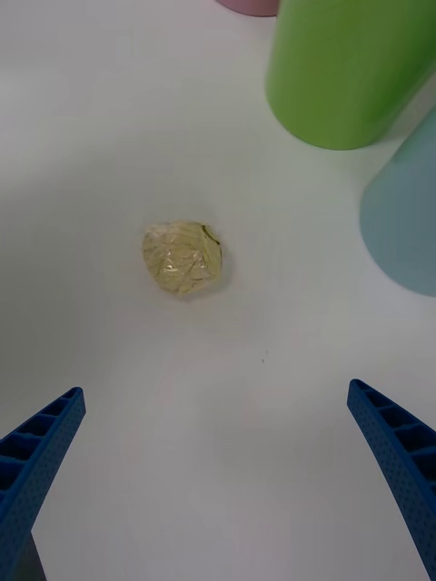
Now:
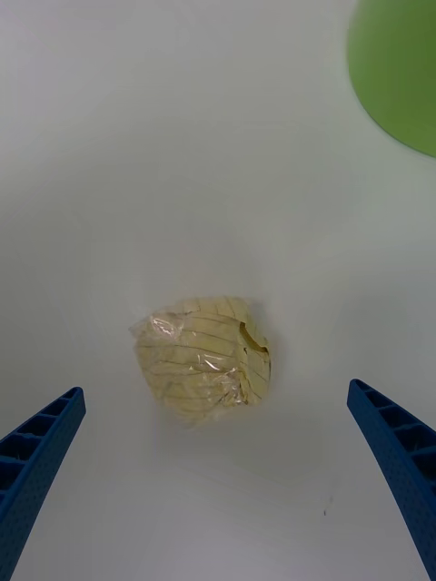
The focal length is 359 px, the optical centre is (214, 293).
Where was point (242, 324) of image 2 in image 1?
[203, 226]
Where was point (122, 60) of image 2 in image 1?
[124, 89]
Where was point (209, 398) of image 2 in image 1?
[185, 267]
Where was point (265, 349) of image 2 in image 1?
[218, 242]
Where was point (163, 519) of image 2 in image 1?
[158, 371]
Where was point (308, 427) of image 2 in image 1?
[250, 307]
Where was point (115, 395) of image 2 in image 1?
[124, 293]
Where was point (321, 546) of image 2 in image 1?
[261, 382]
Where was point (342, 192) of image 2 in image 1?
[266, 166]
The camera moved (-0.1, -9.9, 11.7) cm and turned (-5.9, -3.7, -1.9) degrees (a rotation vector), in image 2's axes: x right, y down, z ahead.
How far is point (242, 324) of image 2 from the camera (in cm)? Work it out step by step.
Same point in image 1: (203, 226)
Lens distortion: small
With the camera's turn undone = (203, 226) rotated by (5.9, 3.7, 1.9) degrees = (229, 187)
Shift in y = 187 − 324 = -137 px
Pixels from centre = 187 − 293 = -106 px
Depth = (focal length × move down − pixels from centre × move ahead) ÷ shift = (359 × (-9.9) − (-106) × 11.7) ÷ (-137) = (-3554.1 − (-1240.2)) ÷ (-137) = -2313.9 ÷ (-137) = 16.9 cm
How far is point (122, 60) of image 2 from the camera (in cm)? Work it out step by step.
Same point in image 1: (124, 89)
Lens distortion: too large to triangulate
Depth ≈ 23.9 cm
